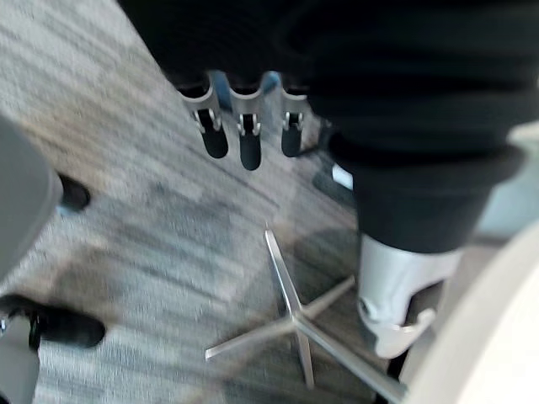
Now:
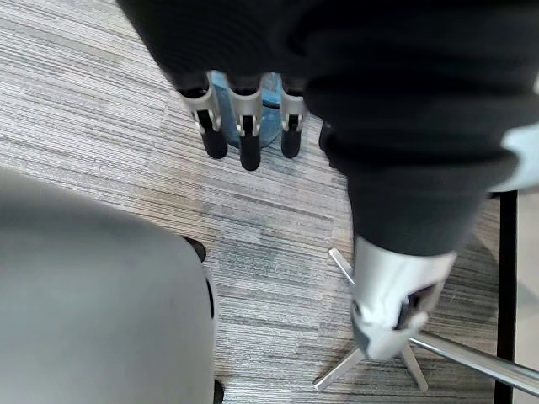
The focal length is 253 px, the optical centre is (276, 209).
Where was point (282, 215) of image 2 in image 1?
[231, 185]
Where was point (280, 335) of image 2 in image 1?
[186, 297]
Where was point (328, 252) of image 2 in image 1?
[264, 233]
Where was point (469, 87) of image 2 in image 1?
on the gripper
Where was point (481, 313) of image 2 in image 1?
hidden
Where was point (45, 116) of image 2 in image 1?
out of view
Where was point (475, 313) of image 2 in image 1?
hidden
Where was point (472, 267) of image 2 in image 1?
hidden
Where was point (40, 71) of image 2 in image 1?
out of view
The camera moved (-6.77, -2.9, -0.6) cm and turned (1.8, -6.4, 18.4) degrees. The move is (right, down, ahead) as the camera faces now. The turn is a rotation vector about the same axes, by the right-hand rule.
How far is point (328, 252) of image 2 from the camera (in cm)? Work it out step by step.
Match in image 1: (264, 233)
Lens distortion: small
Without the rotation = (264, 233) rotated by (-1.8, 6.4, -18.4) degrees = (301, 239)
Parallax in x = 301 - 328 = -27 px
Pixels from centre = 301 - 276 = 25 px
Depth = (focal length · move right - pixels from centre · move ahead) / parallax = (253 · (-6.77) - 25 · (-0.6)) / (-27) = (-1712.81 - (-15)) / (-27) = -1697.81 / (-27) = 62.9 cm
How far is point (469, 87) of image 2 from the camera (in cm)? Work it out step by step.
Match in image 1: it moves with the camera, so can't triangulate
Depth ≈ 4.2 cm
